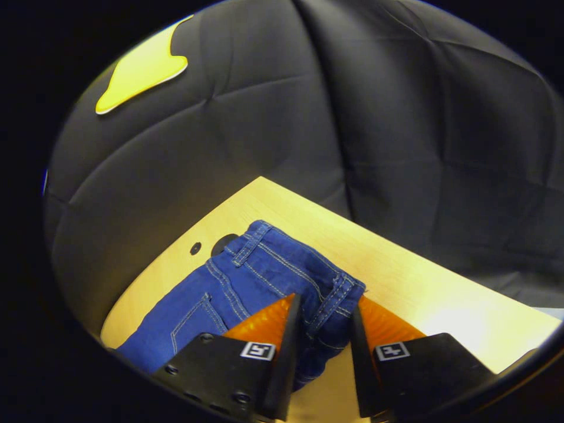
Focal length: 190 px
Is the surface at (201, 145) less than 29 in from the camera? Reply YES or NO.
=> YES
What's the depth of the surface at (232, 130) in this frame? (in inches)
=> 14.1 in
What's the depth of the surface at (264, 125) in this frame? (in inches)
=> 15.7 in
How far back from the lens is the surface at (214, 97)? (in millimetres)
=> 296 mm
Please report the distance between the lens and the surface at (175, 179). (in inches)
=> 12.9 in
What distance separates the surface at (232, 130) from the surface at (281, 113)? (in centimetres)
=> 13.7 cm
